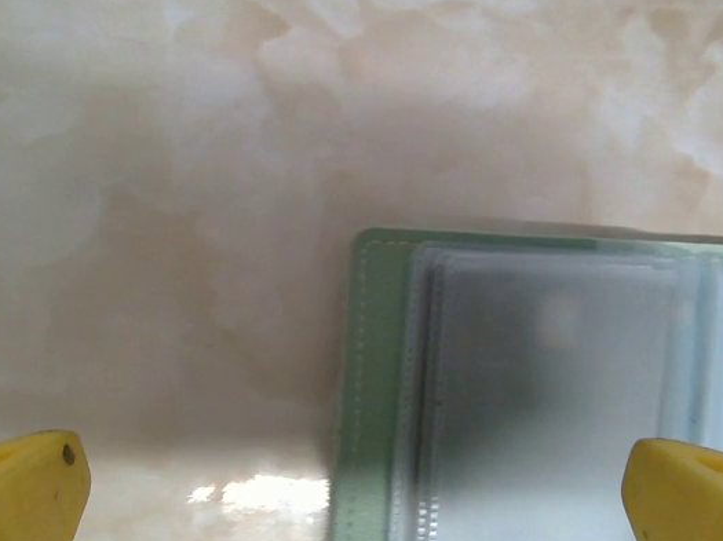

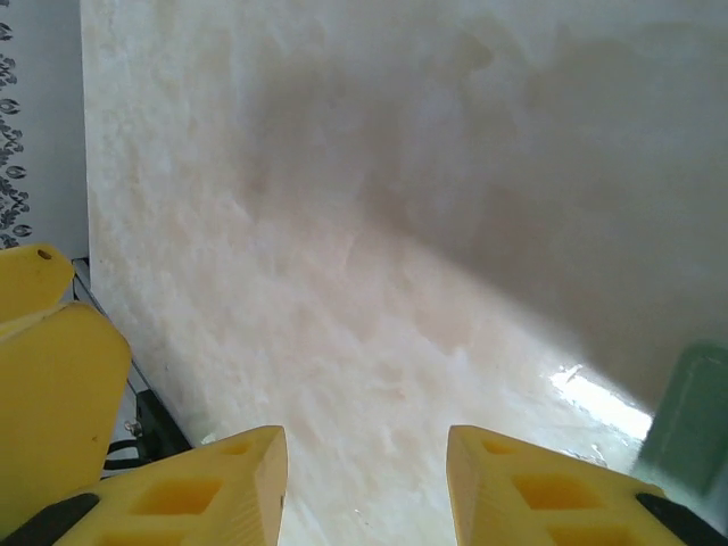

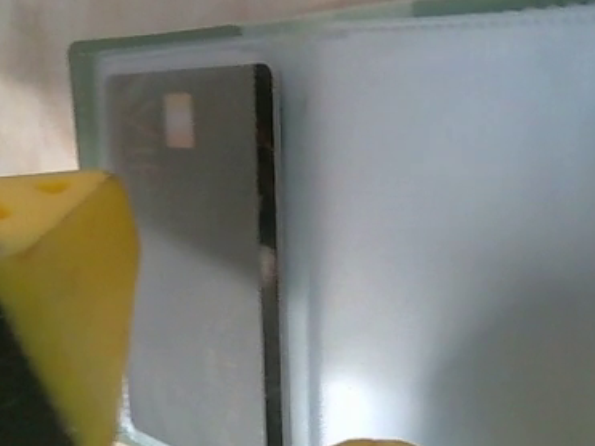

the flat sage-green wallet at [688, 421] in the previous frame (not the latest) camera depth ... 4 inches
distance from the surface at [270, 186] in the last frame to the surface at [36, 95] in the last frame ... 4 inches
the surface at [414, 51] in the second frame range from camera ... 5 inches
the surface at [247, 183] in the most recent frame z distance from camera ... 5 inches
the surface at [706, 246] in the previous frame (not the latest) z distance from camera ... 4 inches
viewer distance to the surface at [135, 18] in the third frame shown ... 6 inches
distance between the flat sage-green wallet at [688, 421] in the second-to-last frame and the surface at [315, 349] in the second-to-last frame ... 5 inches
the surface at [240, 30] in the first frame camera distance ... 5 inches
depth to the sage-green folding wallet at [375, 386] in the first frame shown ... 5 inches
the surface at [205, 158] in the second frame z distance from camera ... 9 inches
